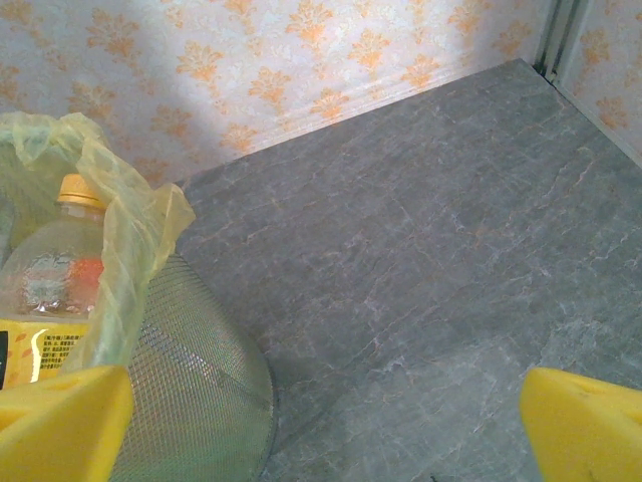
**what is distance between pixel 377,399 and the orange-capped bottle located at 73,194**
31.0 centimeters

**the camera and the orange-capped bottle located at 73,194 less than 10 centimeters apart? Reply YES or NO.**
NO

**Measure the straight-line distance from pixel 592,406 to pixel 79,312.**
22.5 centimeters

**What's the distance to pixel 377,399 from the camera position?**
38.0 centimeters

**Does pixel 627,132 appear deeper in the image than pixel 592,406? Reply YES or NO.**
YES

